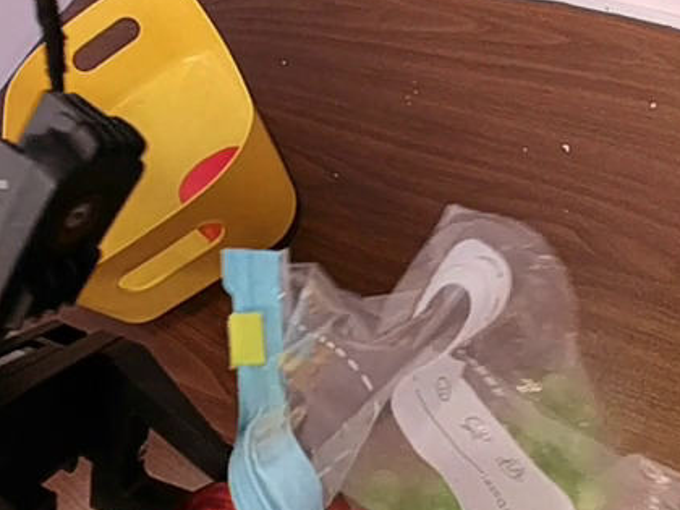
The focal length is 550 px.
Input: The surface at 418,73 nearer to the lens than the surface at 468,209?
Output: No
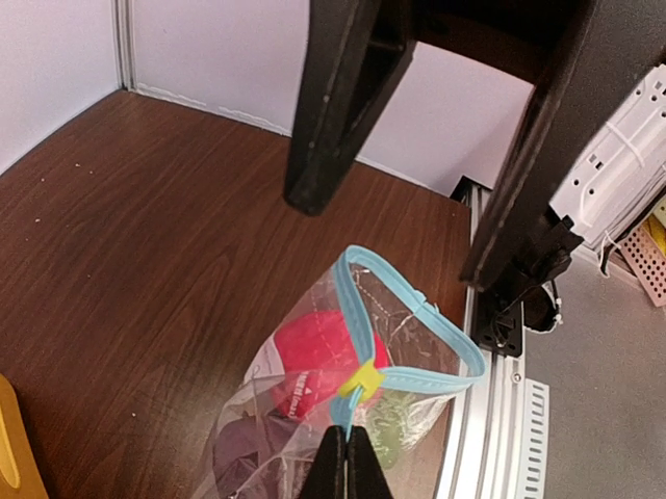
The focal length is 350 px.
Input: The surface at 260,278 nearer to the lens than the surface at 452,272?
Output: Yes
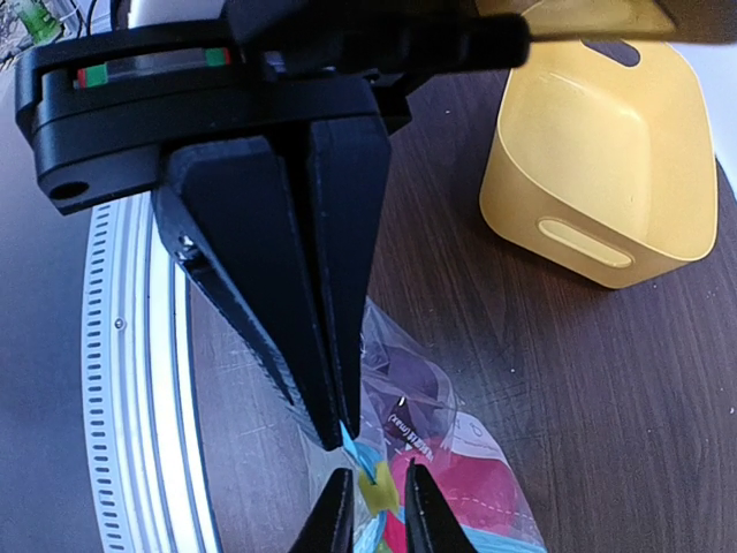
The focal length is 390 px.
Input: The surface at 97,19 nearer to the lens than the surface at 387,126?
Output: No
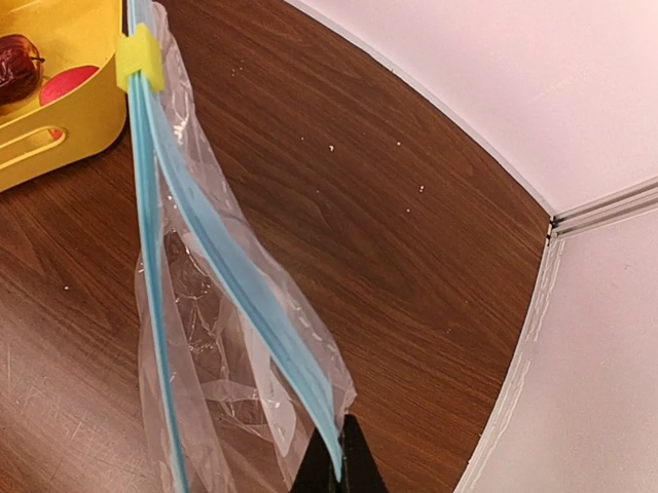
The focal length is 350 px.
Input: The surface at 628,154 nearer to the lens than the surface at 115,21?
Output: No
